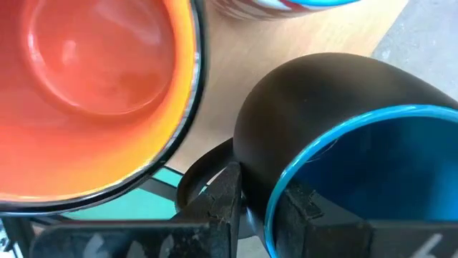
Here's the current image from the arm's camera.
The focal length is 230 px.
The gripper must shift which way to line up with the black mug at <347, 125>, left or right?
Right.

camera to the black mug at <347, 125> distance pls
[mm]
71 millimetres.

